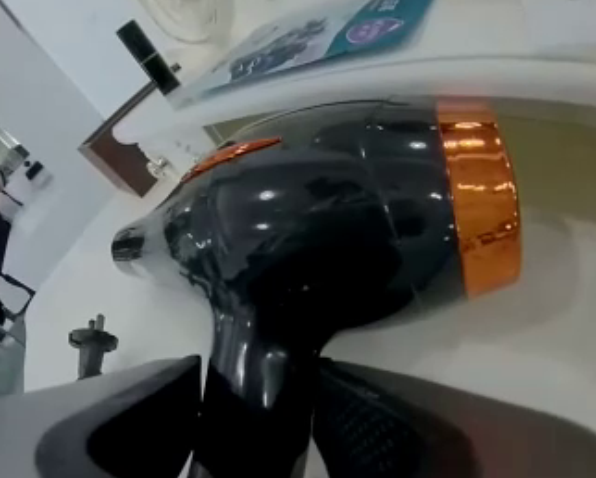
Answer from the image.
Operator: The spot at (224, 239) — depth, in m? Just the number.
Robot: 0.084
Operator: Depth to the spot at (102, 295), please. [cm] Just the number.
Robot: 24.1
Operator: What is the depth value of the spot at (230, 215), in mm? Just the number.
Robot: 83
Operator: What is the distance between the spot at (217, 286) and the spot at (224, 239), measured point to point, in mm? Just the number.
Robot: 17
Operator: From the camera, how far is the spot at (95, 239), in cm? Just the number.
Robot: 33.1
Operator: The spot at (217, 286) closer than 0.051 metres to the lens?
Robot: no
